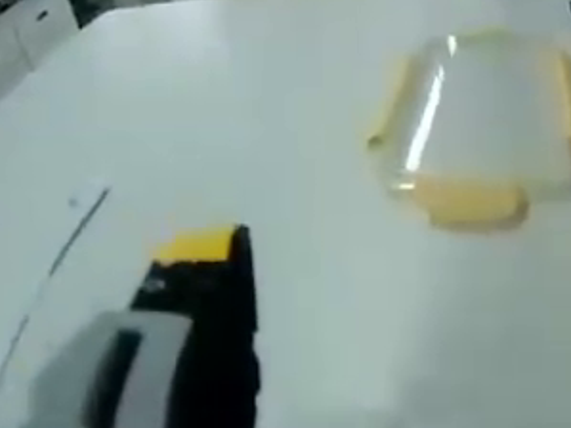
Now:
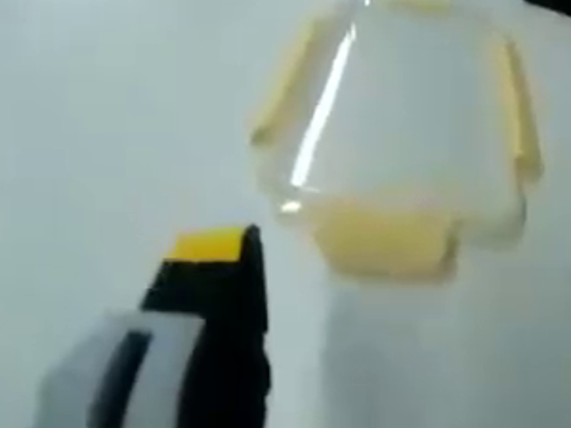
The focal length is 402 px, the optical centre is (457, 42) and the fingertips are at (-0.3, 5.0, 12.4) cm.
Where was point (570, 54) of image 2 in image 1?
out of view
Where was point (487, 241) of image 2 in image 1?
[549, 197]
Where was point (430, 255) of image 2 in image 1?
[505, 211]
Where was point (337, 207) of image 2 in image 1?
[435, 184]
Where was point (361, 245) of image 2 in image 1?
[454, 207]
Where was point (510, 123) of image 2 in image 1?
[565, 113]
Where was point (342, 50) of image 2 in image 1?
[437, 77]
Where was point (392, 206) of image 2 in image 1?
[477, 179]
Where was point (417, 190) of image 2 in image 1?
[495, 167]
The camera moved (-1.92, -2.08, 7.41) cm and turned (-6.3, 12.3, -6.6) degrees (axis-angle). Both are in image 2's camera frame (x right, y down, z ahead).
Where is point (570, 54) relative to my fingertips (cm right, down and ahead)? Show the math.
Match in image 1: out of view, so can't triangulate
Depth ≈ 31.5 cm
Right of the camera ≈ 9.1 cm
Down from the camera ≈ 1.0 cm
Offset = (right, down, depth) − fingertips = (9.1, 1.0, 31.5) − (-0.3, 5.0, 12.4) = (9.4, -4.0, 19.1) cm
Between the fingers? no
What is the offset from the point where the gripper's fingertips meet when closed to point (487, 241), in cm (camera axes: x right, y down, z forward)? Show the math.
Match in image 1: (549, 197)
Lens distortion: significant, but it mostly cancels in the depth
Without the rotation = (549, 197) rotated by (6.3, -12.3, 6.6) degrees = (445, 150)
Parallax in y = 150 − 241 = -91 px
Pixels from centre = 150 − 42 = 108 px
Depth = (focal length × move down − pixels from centre × move ahead) ÷ parallax = (402 × (-2.08) − 108 × 7.41) ÷ (-91) = (-836.16 − 800.28) ÷ (-91) = -1636.44 ÷ (-91) = 18.0 cm
Right of the camera ≈ 1.5 cm
Down from the camera ≈ 9.8 cm
Offset = (right, down, depth) − fingertips = (1.5, 9.8, 18.0) − (-0.3, 5.0, 12.4) = (1.8, 4.8, 5.6) cm
Between the fingers? no
